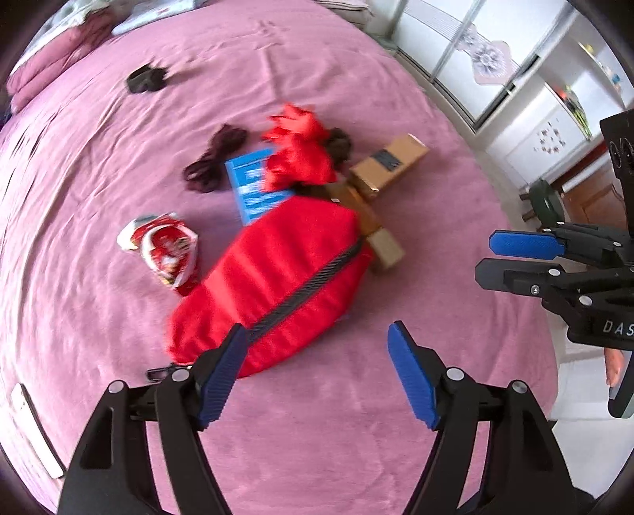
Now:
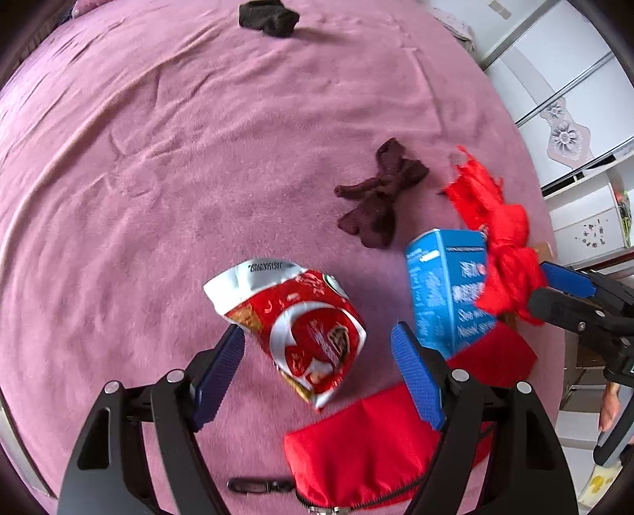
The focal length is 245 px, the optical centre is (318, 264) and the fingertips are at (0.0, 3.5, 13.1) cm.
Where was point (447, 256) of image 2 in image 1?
[236, 172]
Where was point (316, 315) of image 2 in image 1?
[163, 232]
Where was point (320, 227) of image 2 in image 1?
[179, 194]
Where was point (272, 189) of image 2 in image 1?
[153, 185]
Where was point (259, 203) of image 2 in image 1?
[147, 195]
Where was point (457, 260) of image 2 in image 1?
[243, 171]
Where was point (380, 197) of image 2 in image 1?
[204, 162]
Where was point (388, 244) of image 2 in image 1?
[218, 186]
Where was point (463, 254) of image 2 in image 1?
[250, 165]
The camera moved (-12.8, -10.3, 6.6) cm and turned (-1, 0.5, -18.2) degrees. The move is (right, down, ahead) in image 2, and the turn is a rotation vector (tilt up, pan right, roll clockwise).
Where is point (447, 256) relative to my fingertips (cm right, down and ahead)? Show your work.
Match in image 1: (236, 172)
Lens distortion: too large to triangulate
Estimated depth ≈ 13.7 cm
Right of the camera ≈ 8.0 cm
Down from the camera ≈ -0.5 cm
Offset = (right, down, depth) - fingertips = (8.0, -0.5, 13.7) - (0.0, 3.5, 13.1) = (8.0, -4.0, 0.6) cm
Between the fingers? no
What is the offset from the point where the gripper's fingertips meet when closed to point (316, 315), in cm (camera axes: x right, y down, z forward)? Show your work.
Match in image 1: (163, 232)
Lens distortion: too large to triangulate
Estimated depth ≈ 12.4 cm
Right of the camera = (x - centre x) * depth / focal length = (316 - 318) * 12.4 / 245 = -0.1 cm
Down from the camera = (y - centre y) * depth / focal length = (315 - 264) * 12.4 / 245 = 2.6 cm
Offset = (right, down, depth) - fingertips = (-0.1, 2.6, 12.4) - (0.0, 3.5, 13.1) = (-0.1, -0.9, -0.7) cm
Between the fingers? maybe
